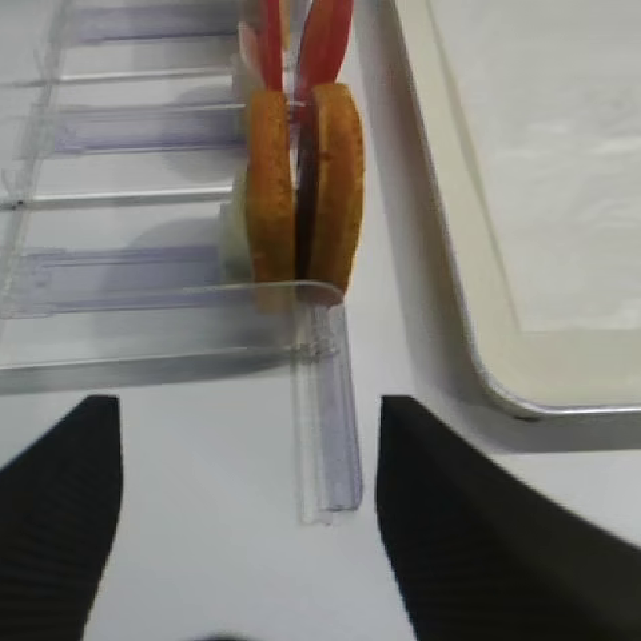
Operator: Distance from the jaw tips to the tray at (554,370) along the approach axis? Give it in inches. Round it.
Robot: approximately 7 inches
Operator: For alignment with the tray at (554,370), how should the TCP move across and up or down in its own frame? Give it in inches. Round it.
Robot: right 6 inches, down 3 inches
